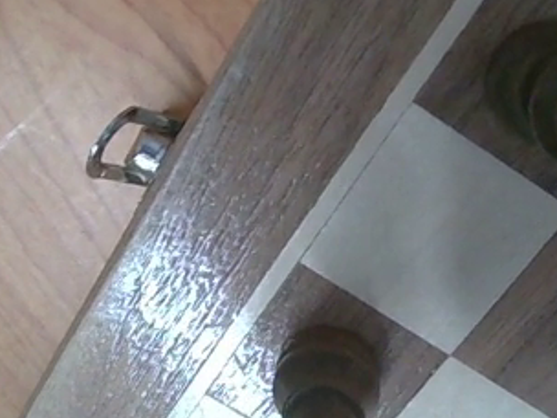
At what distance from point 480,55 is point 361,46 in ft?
0.055

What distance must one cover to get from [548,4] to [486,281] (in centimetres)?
4.2

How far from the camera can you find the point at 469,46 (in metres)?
0.101

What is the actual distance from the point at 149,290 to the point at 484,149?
0.058 m

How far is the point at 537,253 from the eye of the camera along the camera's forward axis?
0.110 metres

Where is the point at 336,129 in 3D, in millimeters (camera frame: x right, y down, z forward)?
(9, -12, 107)

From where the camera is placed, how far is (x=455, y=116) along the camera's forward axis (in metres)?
0.104

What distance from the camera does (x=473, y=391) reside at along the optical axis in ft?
0.389

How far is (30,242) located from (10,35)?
0.041 meters

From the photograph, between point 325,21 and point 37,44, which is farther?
point 37,44

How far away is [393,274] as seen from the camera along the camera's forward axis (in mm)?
113

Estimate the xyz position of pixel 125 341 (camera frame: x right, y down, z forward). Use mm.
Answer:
(-26, 23, 123)

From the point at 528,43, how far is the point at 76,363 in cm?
9.0

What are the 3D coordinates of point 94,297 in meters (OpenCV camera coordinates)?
(-0.031, 0.015, 0.121)

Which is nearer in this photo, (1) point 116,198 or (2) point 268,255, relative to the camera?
(2) point 268,255

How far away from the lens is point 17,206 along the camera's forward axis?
0.470 feet

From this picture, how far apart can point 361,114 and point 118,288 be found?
4.9 centimetres

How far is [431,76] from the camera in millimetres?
103

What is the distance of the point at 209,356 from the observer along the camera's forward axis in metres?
0.122

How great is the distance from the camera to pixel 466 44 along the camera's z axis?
0.331ft

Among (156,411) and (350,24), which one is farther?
(156,411)
